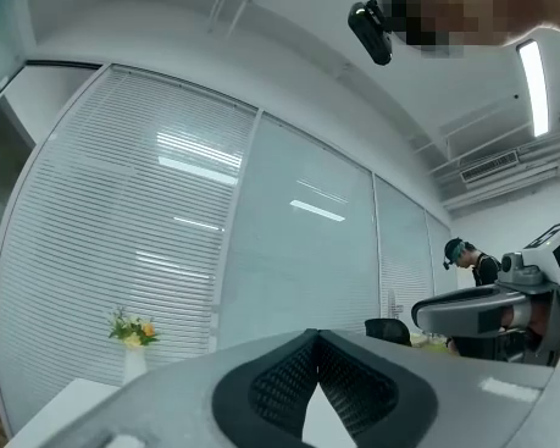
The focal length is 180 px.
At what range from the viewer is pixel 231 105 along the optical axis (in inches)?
43.80

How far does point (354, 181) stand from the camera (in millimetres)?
1368

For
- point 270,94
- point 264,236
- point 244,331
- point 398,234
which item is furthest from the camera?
point 398,234

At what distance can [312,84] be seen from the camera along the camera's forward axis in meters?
1.55

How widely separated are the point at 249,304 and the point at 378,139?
2.04 m

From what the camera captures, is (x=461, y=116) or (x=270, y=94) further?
(x=461, y=116)

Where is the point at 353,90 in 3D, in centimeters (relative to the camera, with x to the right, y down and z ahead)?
(82.1, -165.8, 190.5)

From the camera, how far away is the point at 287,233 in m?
0.99

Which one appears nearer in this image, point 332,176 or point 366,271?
point 366,271

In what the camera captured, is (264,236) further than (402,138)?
No

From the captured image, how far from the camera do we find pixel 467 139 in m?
1.76

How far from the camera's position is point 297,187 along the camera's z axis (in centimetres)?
111.3

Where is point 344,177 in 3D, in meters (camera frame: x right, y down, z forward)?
(0.481, -0.362, 1.330)

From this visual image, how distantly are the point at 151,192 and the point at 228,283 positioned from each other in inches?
21.41

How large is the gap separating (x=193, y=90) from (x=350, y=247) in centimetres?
143.6

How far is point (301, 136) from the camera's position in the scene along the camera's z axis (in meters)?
1.28

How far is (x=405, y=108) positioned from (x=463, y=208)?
202.9 cm

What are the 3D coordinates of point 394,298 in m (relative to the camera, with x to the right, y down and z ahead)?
(0.882, 0.576, 1.181)

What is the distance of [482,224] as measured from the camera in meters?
1.85

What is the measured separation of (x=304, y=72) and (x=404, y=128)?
1620mm

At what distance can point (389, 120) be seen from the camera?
2.11 m

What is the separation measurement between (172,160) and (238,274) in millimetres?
644

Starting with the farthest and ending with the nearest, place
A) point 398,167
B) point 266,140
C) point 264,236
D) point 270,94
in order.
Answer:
point 398,167
point 270,94
point 266,140
point 264,236
